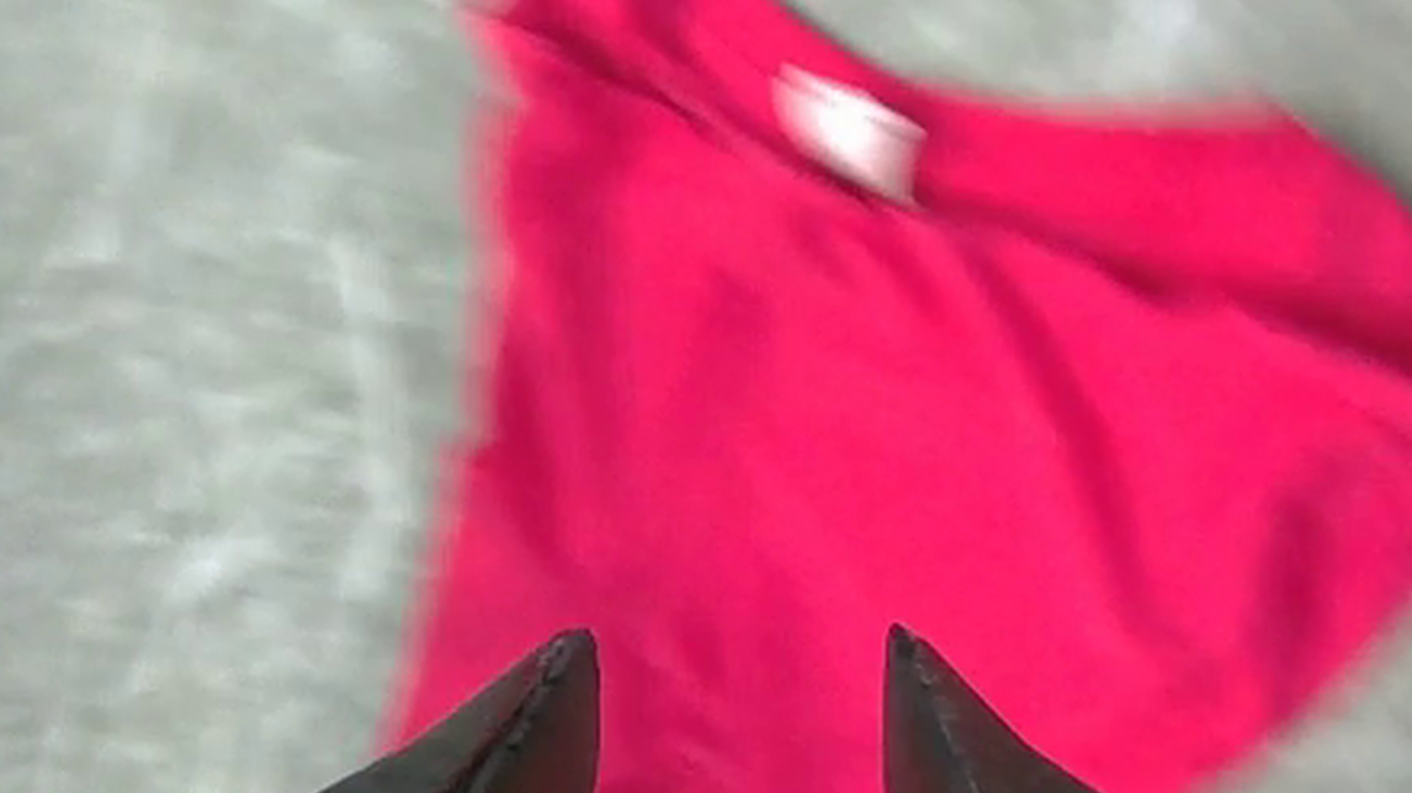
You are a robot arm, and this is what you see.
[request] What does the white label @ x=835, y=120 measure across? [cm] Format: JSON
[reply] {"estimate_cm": 2}
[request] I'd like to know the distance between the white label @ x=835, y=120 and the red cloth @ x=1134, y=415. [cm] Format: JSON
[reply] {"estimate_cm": 11}
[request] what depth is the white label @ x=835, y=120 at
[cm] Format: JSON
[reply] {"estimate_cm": 32}
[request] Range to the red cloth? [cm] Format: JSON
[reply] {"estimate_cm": 28}
